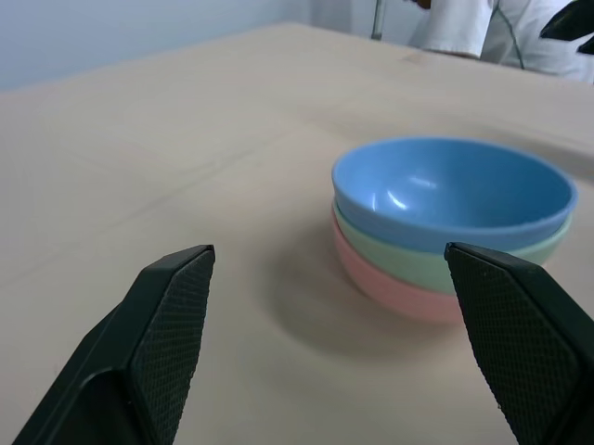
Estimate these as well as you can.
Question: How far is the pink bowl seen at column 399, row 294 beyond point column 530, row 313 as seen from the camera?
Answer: roughly 14.2cm

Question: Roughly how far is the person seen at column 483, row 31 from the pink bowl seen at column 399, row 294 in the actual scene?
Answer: roughly 90.5cm

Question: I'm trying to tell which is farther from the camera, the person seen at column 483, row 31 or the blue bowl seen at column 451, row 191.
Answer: the person

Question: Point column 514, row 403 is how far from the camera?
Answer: roughly 7.1cm

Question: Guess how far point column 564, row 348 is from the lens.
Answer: roughly 5.9cm

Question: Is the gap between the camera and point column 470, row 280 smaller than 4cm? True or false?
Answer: false

